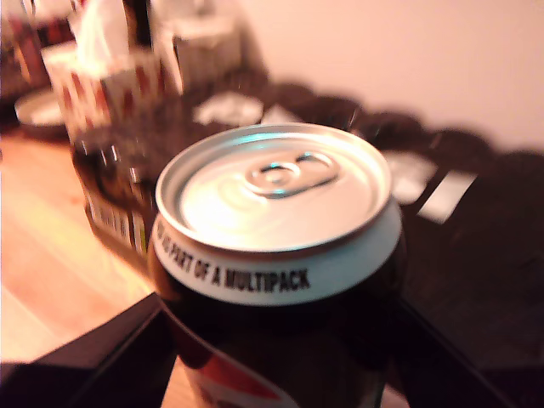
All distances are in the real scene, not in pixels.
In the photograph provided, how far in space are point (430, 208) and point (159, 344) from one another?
219mm

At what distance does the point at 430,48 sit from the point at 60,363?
15.98 inches

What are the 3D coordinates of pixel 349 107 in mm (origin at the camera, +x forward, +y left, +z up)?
(394, -74, 101)

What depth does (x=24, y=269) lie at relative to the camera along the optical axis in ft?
1.244

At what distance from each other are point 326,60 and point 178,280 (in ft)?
1.419

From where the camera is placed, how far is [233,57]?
509 mm

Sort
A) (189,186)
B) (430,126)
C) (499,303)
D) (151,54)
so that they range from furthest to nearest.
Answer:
(151,54) > (430,126) > (499,303) > (189,186)

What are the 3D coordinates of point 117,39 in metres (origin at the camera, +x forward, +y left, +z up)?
(0.477, 0.198, 0.206)

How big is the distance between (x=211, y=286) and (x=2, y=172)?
56.4 centimetres

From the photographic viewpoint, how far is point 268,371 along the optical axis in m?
0.078

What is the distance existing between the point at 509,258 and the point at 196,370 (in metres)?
0.216

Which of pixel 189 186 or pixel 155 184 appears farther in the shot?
pixel 155 184

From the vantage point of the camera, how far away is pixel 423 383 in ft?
0.326

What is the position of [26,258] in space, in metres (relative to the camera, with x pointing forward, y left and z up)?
(0.389, 0.253, -0.053)

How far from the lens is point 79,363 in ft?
0.252

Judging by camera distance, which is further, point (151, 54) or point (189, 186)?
point (151, 54)

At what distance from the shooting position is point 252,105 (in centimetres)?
39.0

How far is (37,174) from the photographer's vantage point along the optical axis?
50.4 cm

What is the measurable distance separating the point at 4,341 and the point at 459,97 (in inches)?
18.49

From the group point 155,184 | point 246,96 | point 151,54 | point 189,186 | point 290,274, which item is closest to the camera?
point 290,274

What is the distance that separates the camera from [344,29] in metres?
0.425

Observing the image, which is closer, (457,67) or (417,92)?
(457,67)

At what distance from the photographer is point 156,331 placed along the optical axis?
0.100m
